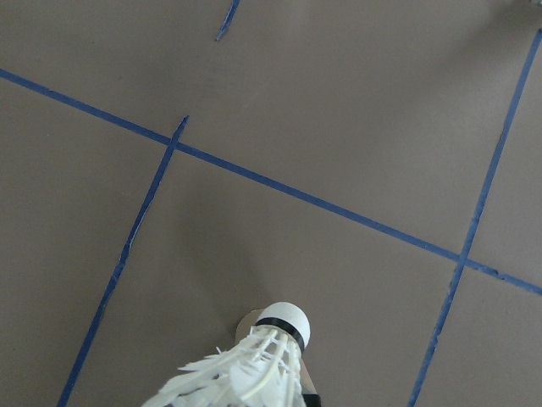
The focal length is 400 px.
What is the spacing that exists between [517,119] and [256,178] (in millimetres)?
354

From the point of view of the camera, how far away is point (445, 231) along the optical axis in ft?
1.673

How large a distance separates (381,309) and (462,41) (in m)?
0.370

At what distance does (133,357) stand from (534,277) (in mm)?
514

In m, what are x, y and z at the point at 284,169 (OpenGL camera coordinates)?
(0.018, 0.052, -0.505)

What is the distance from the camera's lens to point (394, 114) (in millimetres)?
518

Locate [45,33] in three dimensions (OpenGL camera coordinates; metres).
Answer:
(-0.282, 0.222, -0.498)

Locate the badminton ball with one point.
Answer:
(263, 365)

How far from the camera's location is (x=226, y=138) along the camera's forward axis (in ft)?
1.650

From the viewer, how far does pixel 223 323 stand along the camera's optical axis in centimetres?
48.7

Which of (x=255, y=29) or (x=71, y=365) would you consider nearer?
(x=71, y=365)

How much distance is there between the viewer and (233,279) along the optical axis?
491 mm

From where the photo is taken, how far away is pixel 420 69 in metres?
0.525

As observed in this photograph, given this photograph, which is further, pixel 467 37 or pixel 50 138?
pixel 467 37

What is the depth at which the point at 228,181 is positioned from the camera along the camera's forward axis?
0.499 metres

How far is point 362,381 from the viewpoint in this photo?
1.606ft

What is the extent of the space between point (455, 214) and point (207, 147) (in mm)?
329
